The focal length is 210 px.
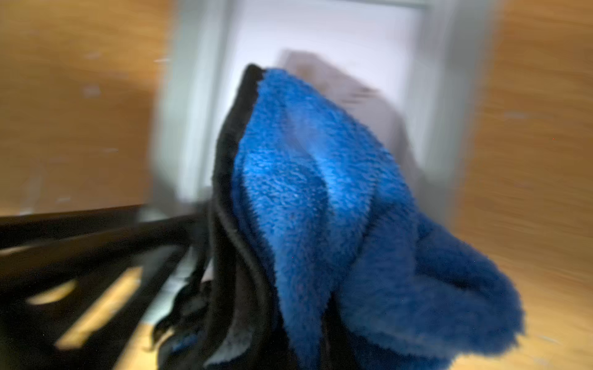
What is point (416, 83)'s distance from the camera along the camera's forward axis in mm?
104

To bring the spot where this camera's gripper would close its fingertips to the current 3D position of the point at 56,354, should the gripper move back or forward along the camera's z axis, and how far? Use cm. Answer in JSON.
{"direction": "back", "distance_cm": 3.3}

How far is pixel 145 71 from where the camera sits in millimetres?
125

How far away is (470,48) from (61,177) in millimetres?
249

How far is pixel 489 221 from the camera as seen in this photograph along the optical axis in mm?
103

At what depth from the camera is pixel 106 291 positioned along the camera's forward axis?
7.8 cm

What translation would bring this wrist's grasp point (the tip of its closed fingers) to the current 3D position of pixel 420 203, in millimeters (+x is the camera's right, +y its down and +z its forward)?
(64, -42, 11)

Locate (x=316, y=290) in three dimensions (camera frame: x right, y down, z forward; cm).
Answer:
(0.7, 3.1, 6.5)

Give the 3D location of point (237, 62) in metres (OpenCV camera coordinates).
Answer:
(-0.031, -0.062, 0.113)

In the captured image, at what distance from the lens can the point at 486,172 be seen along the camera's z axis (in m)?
0.10

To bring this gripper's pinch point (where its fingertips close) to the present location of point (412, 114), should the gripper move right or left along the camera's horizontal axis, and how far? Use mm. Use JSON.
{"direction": "right", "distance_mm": 58}

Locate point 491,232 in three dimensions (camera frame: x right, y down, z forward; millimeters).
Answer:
(98, 23, 103)

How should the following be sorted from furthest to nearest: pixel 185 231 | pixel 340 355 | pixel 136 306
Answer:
pixel 185 231 → pixel 136 306 → pixel 340 355

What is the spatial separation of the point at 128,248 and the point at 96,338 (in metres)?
0.03

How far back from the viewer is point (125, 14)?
0.13m

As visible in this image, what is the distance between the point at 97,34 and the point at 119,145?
67 millimetres

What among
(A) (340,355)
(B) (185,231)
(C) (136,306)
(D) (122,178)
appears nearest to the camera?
(A) (340,355)

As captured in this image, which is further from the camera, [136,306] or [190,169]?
[190,169]

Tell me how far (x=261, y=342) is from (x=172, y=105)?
4.80 inches

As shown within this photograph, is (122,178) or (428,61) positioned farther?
(122,178)

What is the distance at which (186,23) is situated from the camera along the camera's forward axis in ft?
0.39

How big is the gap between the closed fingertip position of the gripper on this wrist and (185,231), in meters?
0.06

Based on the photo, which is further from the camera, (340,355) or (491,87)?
(491,87)

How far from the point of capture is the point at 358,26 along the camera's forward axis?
10.6 cm

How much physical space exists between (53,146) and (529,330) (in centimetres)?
29.1

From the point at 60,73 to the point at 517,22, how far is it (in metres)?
0.26

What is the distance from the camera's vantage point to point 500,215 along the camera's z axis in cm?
10.3
